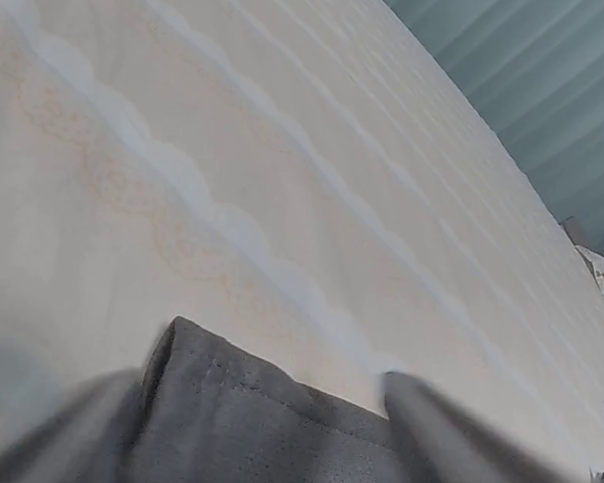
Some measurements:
What depth does the camera see the point at x=560, y=93 at?

1.223 m

What distance is there between the point at x=491, y=170 and the point at x=456, y=265?

0.407 m

Depth of the point at x=486, y=30 from the viewer?

1.145 m

Q: distance between the point at x=456, y=242 and the point at x=399, y=61?

0.339 m

What's the z-distance of the point at x=456, y=242 from the camera?

0.299 m

Is the point at x=491, y=170 nearer than 1 m to the camera or not?

yep

Could you work out the distance between the point at x=560, y=93 and the point at x=82, y=44?

1.554 m

